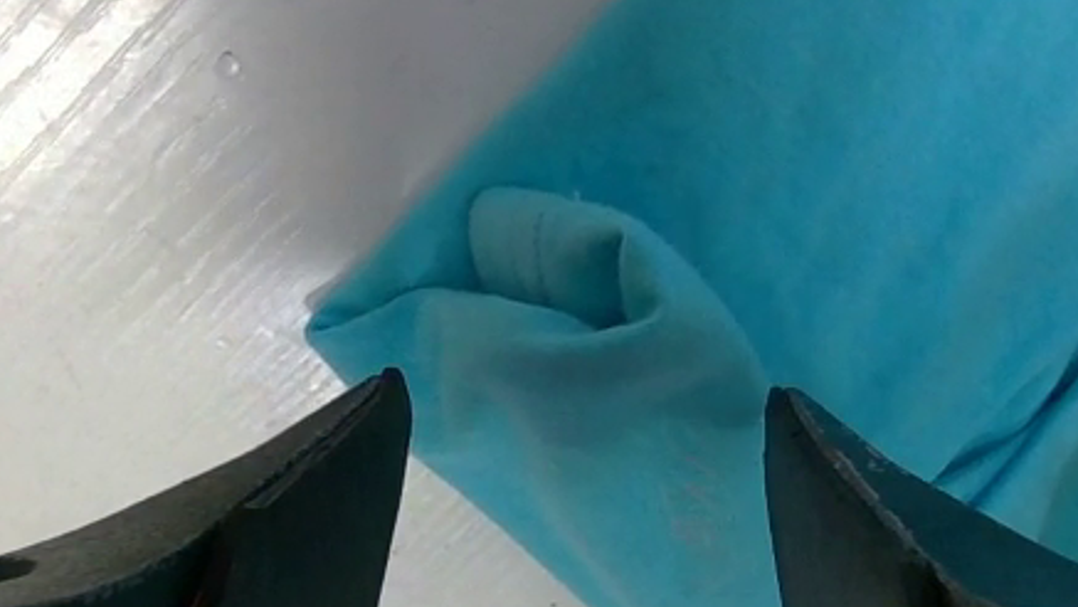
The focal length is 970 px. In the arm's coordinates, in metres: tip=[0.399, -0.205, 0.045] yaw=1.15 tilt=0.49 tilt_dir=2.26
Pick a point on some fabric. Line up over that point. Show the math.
Fabric: pixel (985, 136)
Where the gripper would land: (573, 372)
Offset right in the image: about 0.081 m
Offset up in the image: about 0.029 m
Image right, in the arm's axes = (cos(yaw), sin(yaw)) = (cos(1.15), sin(1.15)) = (0.408, 0.913)
Image up, in the arm's axes = (-sin(yaw), cos(yaw)) = (-0.913, 0.408)
Move = offset right * image right + offset up * image up = 0.081 * (0.408, 0.913) + 0.029 * (-0.913, 0.408) = (0.007, 0.086) m
New position = tip + move = (0.399, -0.205) + (0.007, 0.086) = (0.406, -0.119) m
Length of the move = sqrt(0.007^2 + 0.086^2) = 0.086 m
Already lined up (within 0.02 m)? 0.086 >= 0.02, so no
